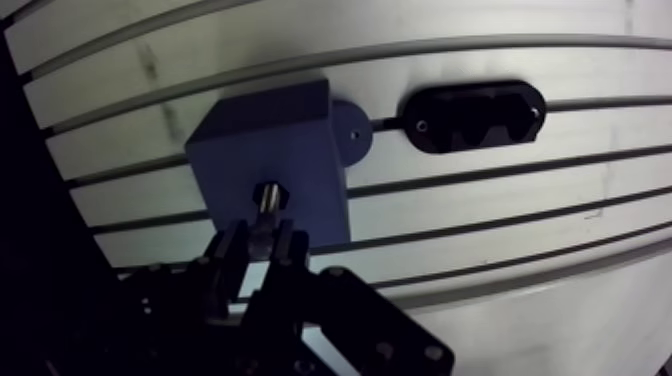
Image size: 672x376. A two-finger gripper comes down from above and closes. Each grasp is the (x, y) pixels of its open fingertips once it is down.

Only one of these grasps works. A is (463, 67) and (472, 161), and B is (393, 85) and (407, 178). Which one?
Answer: A

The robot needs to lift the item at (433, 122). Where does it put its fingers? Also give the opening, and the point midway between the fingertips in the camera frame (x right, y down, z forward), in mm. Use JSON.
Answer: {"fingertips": [[472, 81], [482, 148]], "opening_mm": 50, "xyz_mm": [97, -54, 237]}

